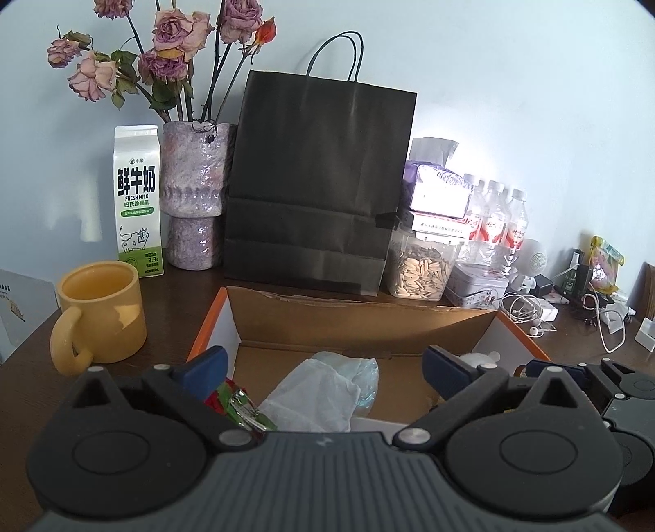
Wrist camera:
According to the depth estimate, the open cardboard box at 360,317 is 32 centimetres from the camera.
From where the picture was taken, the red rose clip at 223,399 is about 17 centimetres away.
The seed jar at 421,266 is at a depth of 48 centimetres.
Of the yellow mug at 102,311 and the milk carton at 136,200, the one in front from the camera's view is the yellow mug.
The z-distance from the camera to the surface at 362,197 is 45 centimetres.
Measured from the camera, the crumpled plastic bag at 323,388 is 21 centimetres away.
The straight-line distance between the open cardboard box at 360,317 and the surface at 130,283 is 24 centimetres.
